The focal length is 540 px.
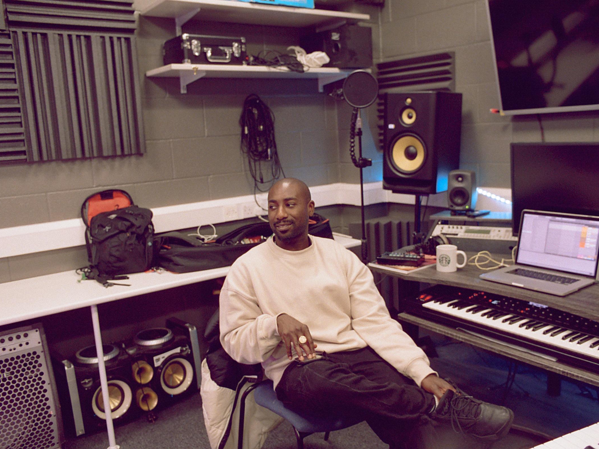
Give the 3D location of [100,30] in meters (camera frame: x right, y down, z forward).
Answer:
(-0.94, -0.92, 2.59)

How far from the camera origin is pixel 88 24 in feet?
8.31

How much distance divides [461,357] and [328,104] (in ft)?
5.69

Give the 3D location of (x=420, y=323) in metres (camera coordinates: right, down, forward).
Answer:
(0.47, 0.39, 2.09)

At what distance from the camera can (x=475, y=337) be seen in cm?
189

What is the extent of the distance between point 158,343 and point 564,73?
2.22 meters

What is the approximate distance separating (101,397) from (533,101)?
2416 millimetres

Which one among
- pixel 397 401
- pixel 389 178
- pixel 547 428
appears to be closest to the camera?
pixel 397 401

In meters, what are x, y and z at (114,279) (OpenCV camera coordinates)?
(-0.83, 0.25, 2.44)

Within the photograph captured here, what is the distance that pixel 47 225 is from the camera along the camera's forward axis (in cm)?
256

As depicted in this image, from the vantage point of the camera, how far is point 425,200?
321 centimetres

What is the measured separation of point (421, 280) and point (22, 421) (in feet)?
5.62

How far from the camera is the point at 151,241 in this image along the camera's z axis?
256 cm

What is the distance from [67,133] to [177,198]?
2.09 feet

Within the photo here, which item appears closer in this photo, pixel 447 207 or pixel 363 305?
pixel 363 305

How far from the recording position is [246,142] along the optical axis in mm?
3097

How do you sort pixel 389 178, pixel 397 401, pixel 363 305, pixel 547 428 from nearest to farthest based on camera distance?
1. pixel 397 401
2. pixel 363 305
3. pixel 547 428
4. pixel 389 178

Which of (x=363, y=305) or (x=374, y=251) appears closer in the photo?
(x=363, y=305)

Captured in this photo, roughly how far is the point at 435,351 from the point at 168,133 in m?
1.89

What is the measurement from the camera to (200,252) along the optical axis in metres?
2.52

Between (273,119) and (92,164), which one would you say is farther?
(273,119)

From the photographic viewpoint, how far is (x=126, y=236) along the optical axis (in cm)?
251

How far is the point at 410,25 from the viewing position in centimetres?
319
